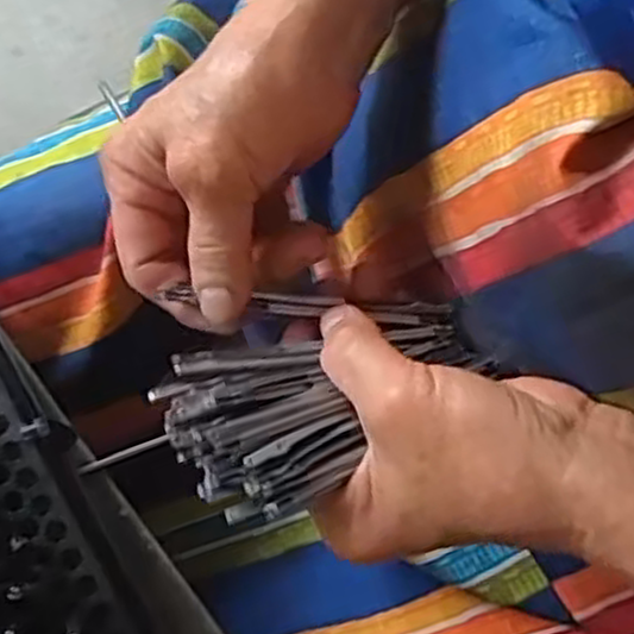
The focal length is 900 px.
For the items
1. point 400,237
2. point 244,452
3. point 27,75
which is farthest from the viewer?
point 27,75

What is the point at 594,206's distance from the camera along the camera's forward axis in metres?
0.268

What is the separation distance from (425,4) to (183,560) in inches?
15.39

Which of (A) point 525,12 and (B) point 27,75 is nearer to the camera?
(A) point 525,12

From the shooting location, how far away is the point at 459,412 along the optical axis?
285 mm

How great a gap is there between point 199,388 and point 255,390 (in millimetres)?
19

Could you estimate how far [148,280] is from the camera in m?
0.334

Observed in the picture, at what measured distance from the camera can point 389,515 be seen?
0.973ft

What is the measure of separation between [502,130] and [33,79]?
838 mm

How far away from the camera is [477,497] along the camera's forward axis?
281 mm

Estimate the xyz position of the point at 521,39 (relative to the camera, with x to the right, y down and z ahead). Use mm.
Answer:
(64, -87, 284)

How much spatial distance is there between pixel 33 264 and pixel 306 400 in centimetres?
23.7

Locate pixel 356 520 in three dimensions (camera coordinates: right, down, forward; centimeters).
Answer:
(1.3, 6.7, 30.3)

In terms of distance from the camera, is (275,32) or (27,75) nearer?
(275,32)

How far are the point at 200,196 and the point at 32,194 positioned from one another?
21.3cm

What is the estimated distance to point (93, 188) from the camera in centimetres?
47.0

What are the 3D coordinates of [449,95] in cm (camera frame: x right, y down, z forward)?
(4.7, -7.9, 32.1)

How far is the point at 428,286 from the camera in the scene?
0.354 metres

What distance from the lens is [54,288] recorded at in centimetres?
48.6

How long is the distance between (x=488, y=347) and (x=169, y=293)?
0.119 metres

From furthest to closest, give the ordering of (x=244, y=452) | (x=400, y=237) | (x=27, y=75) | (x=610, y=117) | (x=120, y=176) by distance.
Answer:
(x=27, y=75) > (x=400, y=237) > (x=120, y=176) > (x=244, y=452) > (x=610, y=117)

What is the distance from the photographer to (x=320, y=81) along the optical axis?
1.012 feet

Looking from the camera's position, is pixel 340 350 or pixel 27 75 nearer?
pixel 340 350
